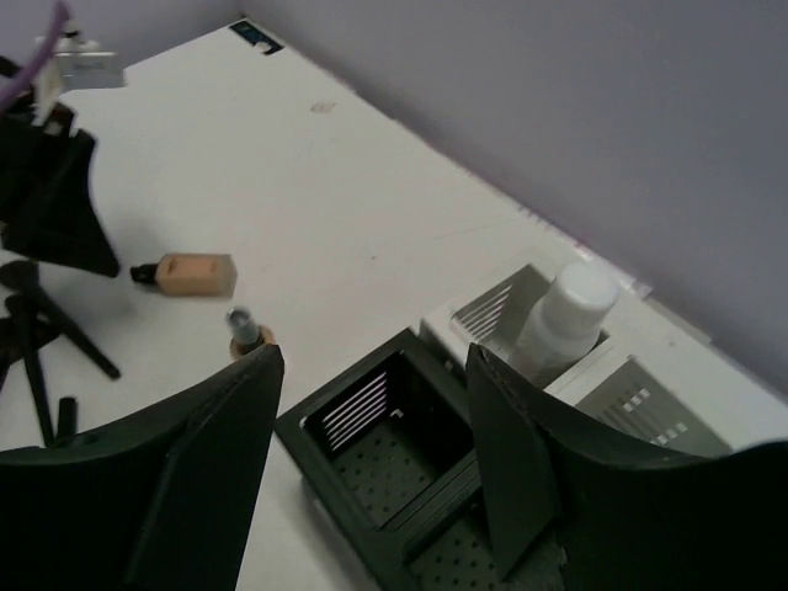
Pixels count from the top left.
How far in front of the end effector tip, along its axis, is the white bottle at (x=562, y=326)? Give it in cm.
8.7 centimetres forward.

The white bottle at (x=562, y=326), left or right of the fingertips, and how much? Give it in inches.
I'd say 4.1 inches right.

